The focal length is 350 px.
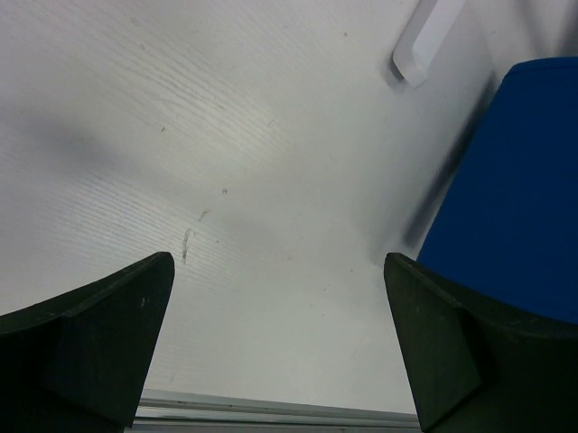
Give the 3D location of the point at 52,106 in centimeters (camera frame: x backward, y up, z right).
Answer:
(-18.8, 6.2, -12.9)

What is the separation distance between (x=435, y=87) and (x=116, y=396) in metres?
0.365

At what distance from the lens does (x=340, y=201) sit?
32.5 cm

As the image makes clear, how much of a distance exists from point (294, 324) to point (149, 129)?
0.223 metres

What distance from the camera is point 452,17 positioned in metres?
0.304

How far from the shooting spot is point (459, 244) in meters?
0.333

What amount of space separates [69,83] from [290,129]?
0.145 metres

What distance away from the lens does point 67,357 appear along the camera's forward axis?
80mm

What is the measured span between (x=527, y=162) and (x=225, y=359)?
0.324 m

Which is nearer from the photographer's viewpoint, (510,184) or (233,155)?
(233,155)

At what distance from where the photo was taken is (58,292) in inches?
8.66

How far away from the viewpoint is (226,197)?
26.1 cm

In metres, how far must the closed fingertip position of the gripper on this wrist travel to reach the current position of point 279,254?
0.157

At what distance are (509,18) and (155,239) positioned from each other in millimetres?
429

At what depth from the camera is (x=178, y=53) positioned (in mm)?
213

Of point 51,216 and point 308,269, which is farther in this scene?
point 308,269

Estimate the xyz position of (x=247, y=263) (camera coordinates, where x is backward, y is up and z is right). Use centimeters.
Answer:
(-29.1, -3.5, -3.6)

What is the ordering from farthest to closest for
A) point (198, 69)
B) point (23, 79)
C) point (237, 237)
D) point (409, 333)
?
point (237, 237)
point (198, 69)
point (23, 79)
point (409, 333)

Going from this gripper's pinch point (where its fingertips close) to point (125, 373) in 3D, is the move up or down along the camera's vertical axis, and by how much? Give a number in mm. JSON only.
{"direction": "down", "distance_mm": 30}

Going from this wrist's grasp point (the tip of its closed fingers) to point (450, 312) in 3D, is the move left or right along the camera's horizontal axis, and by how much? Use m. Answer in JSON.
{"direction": "right", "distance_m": 0.046}

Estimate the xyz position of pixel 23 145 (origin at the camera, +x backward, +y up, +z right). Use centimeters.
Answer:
(-18.7, 4.1, -14.3)

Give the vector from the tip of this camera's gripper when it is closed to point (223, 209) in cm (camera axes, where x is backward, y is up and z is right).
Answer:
(-11.3, 2.5, -4.5)

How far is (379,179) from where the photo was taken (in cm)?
34.3

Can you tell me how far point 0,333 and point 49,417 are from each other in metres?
0.023

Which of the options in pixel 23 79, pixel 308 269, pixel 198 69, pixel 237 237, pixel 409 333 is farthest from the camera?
pixel 308 269

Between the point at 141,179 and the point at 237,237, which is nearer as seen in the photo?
the point at 141,179

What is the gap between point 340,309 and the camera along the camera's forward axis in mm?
378
